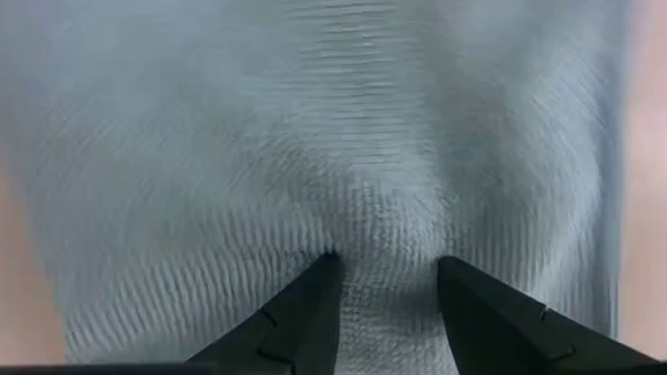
| the spot at column 435, row 355 farther than the spot at column 314, row 306 by | 3.3 cm |
| est. distance the spot at column 174, row 122 to the spot at column 289, row 103 | 2.7 cm |
| range the spot at column 435, row 355 to the spot at column 244, row 200 | 6.4 cm |
